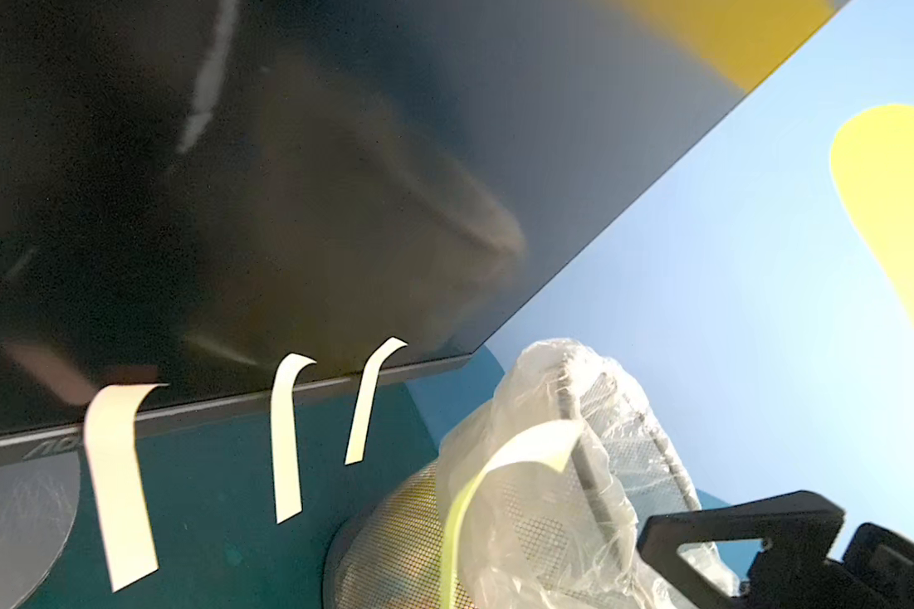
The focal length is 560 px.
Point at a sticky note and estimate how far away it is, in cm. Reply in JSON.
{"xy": [282, 408], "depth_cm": 24.9}
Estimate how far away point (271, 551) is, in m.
0.448
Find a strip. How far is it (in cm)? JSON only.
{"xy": [110, 415], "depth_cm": 18.0}
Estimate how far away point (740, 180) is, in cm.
59.3
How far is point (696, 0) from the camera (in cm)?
19.7
